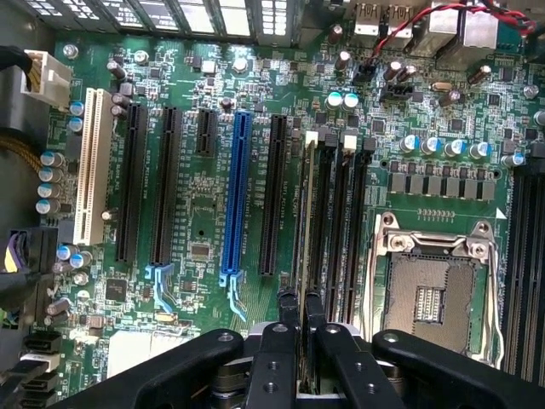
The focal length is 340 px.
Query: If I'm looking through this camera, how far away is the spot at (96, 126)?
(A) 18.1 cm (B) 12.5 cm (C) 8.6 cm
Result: A
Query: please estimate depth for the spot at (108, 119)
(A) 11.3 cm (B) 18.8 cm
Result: B
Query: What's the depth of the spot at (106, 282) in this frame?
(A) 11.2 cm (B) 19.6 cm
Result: B
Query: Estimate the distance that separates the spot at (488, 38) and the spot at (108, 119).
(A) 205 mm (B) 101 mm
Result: A
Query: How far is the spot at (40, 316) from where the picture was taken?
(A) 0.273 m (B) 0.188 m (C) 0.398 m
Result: B
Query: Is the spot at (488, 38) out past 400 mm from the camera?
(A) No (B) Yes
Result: A
